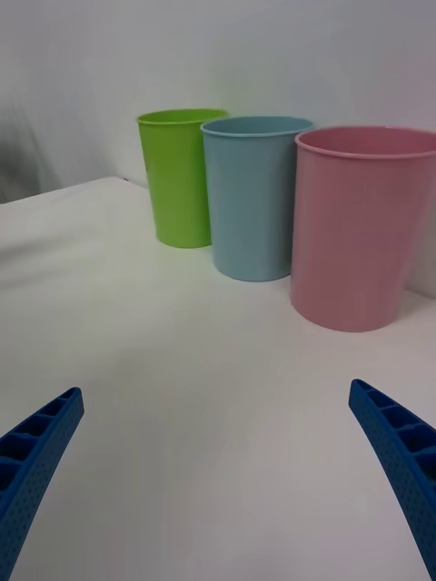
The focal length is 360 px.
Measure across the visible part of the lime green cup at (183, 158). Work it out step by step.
Actual span ≈ 26.6 cm
Edges: (183, 109), (183, 248)
Apparent span = 248 - 109 = 139 px
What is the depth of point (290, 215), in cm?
51.4
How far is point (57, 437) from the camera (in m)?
0.113
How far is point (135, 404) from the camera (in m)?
0.382
